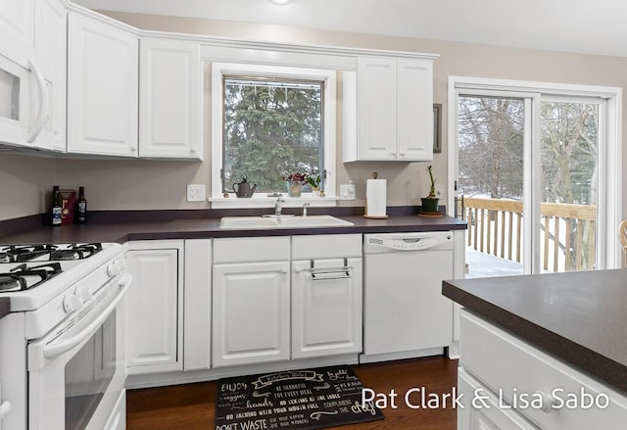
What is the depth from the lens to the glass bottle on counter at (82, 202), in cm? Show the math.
Opposite edges: (82, 186), (81, 224)
Real size parallel to the image plane: about 24.6 cm
Size in the image = sqrt((82 - 81)^2 + (224 - 186)^2) = 38 px
Focal length: about 400 px
Distance from the camera = focal length * real size / size in the image = 400 * 24.6 / 38 = 258.9 cm
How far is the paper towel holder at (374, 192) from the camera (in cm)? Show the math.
Opposite edges: (376, 172), (372, 219)
Real size parallel to the image plane: about 34.6 cm
Size in the image = sqrt((376 - 372)^2 + (219 - 172)^2) = 47 px
Distance from the camera = focal length * real size / size in the image = 400 * 34.6 / 47 = 294.5 cm
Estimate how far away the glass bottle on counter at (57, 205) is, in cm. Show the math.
Opposite edges: (57, 185), (56, 226)
Real size parallel to the image plane: about 25.0 cm
Size in the image = sqrt((57 - 56)^2 + (226 - 185)^2) = 41 px
Distance from the camera = focal length * real size / size in the image = 400 * 25.0 / 41 = 243.9 cm
